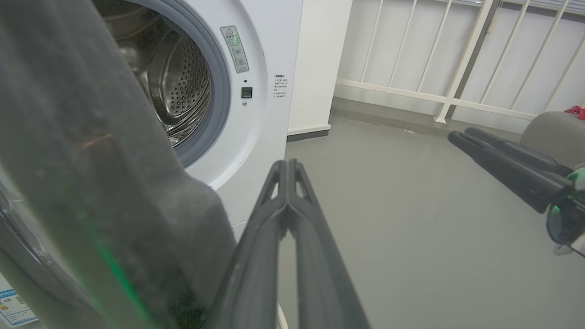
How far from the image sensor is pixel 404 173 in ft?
3.88

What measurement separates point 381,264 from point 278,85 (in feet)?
2.00

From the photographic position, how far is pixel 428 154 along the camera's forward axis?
4.502ft

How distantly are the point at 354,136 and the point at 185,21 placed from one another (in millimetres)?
1216

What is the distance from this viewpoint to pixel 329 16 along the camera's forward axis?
105.8 centimetres

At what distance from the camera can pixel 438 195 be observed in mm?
1064

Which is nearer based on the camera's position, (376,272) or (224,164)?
(224,164)

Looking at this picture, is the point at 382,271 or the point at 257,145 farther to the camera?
the point at 382,271

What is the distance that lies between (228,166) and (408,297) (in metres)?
0.59

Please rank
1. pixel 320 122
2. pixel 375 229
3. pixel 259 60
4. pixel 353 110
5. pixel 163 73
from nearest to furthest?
1. pixel 259 60
2. pixel 163 73
3. pixel 375 229
4. pixel 320 122
5. pixel 353 110

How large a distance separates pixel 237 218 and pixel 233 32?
41.9 cm

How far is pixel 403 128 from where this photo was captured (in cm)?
162.2

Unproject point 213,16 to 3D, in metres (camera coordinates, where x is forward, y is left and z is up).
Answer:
(0.372, 0.126, 0.236)

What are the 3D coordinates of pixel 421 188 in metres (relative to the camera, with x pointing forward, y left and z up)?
(1.100, -0.581, -0.106)

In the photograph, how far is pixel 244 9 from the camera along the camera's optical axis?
38.3 centimetres

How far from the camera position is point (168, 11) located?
0.33m

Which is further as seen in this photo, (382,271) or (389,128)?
(389,128)

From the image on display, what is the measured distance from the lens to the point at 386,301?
2.146 ft

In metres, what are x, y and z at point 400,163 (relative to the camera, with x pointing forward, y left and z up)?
(1.259, -0.559, 0.009)

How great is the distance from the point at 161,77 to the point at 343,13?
84.8cm

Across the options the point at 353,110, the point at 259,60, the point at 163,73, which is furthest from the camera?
the point at 353,110

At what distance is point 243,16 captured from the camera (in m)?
0.39

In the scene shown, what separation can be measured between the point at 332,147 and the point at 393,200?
0.44m
